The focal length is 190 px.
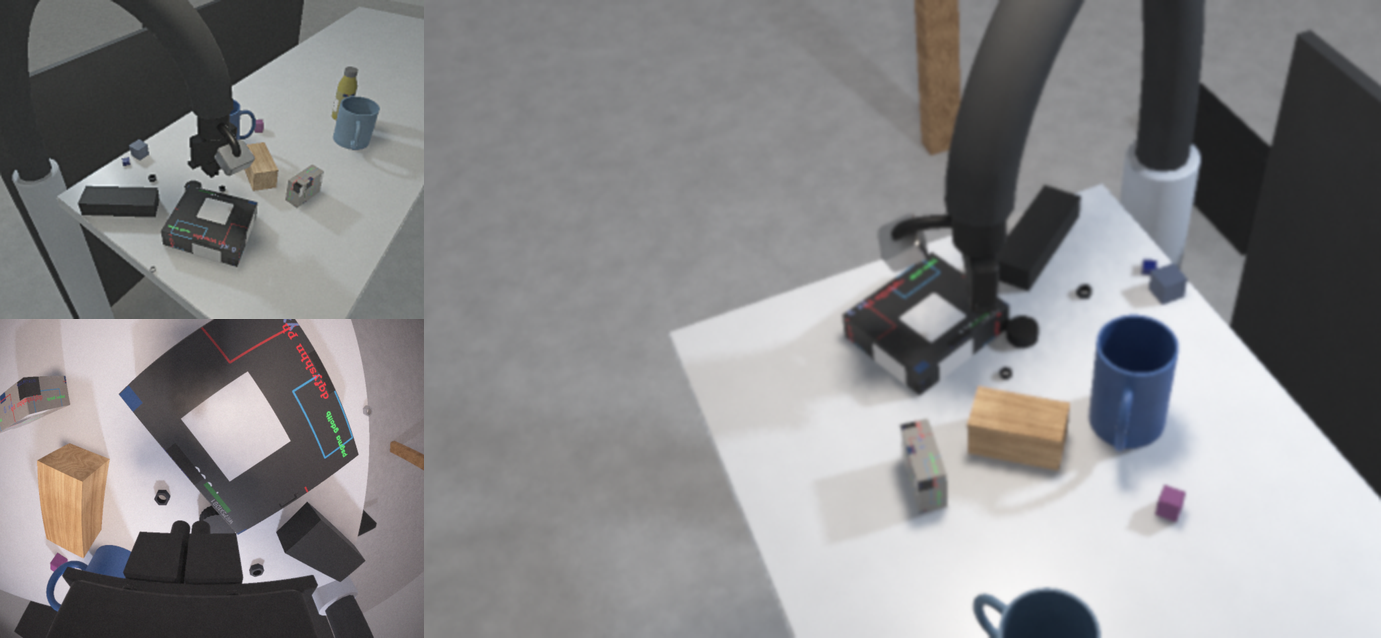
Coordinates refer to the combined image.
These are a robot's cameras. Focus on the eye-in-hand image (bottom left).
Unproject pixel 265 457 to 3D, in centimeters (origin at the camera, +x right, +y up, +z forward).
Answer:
(3.5, 1.4, 12.4)

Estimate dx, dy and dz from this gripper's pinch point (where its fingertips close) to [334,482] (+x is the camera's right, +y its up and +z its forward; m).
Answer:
(0.139, 0.022, 0.073)

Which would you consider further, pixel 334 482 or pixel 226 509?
pixel 334 482

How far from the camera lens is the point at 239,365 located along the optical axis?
9.9 centimetres

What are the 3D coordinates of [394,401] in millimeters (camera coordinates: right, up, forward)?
(1385, 584, 927)

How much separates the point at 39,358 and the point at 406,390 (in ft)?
6.45

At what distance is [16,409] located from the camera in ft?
0.28

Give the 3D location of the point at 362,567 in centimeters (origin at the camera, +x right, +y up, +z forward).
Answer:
(185.4, -109.8, 172.2)

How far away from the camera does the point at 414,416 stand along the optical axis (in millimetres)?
961

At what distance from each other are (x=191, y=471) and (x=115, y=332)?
13.3cm

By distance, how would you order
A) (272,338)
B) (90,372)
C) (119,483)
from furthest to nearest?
(119,483)
(90,372)
(272,338)

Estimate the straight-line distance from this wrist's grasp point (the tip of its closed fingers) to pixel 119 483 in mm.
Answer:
106

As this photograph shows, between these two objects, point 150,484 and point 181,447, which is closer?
point 181,447

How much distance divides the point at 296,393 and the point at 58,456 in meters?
0.19

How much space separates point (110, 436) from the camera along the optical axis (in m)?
0.15

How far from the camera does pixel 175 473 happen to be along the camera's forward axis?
0.17 m

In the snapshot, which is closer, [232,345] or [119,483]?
[232,345]

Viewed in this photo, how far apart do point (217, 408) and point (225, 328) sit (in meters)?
0.05

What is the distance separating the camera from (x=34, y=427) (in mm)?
141

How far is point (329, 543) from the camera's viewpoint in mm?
169

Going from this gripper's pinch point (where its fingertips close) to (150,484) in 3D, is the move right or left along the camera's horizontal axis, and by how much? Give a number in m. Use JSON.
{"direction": "left", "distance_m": 0.046}

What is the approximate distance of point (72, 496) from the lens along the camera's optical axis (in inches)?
4.83

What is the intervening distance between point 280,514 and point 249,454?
96 millimetres

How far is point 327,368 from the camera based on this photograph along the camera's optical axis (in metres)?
0.13

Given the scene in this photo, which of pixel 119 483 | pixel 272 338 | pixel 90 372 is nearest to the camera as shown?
pixel 272 338

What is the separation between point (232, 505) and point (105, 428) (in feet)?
0.41
